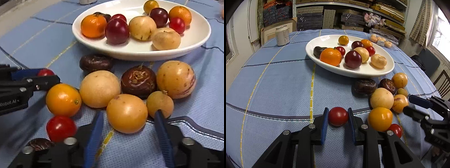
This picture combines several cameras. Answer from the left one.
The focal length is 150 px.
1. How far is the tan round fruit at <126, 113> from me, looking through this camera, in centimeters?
12.7
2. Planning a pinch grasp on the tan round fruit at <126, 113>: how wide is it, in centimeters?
4.0
